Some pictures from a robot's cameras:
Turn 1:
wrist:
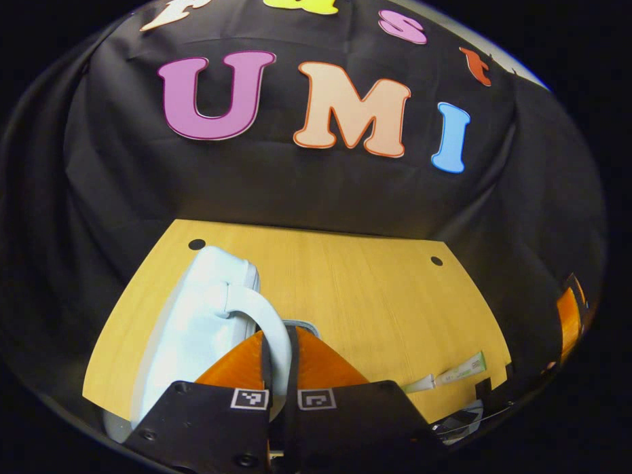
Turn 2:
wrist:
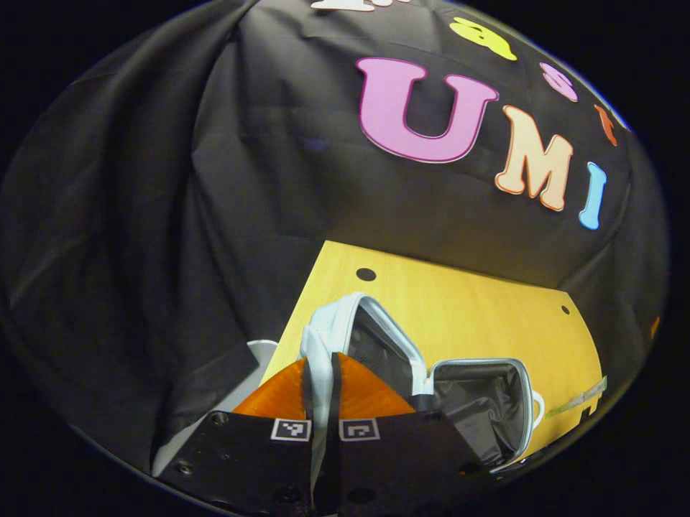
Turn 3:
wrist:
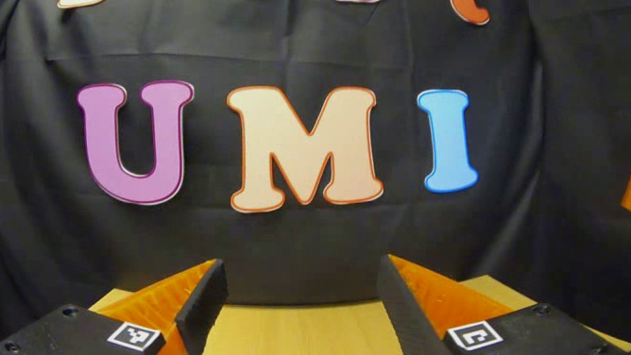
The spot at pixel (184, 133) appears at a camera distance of 58.6 centimetres.
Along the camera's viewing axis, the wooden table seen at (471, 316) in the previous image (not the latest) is 50.9 centimetres out.
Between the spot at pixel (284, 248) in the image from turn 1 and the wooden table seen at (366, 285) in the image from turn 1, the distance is 26.7 centimetres.
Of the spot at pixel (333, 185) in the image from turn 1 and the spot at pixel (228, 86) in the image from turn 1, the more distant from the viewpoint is the spot at pixel (333, 185) in the image from turn 1.
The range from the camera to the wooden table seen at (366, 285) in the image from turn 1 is 57.0 centimetres.
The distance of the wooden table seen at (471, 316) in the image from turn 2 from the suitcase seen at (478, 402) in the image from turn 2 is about 27.1 centimetres.
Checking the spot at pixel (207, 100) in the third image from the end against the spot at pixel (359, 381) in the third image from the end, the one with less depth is the spot at pixel (359, 381) in the third image from the end.
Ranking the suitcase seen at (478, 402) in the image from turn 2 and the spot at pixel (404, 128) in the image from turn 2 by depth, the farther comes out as the spot at pixel (404, 128) in the image from turn 2.
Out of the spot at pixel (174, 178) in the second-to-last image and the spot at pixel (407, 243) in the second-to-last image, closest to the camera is the spot at pixel (174, 178) in the second-to-last image.
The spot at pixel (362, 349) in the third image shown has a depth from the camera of 51.6 centimetres.
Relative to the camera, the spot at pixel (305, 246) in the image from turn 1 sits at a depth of 66.6 centimetres.
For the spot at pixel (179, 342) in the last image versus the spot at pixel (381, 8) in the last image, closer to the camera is the spot at pixel (179, 342) in the last image.
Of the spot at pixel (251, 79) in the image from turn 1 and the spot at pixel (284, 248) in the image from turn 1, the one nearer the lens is the spot at pixel (251, 79) in the image from turn 1.
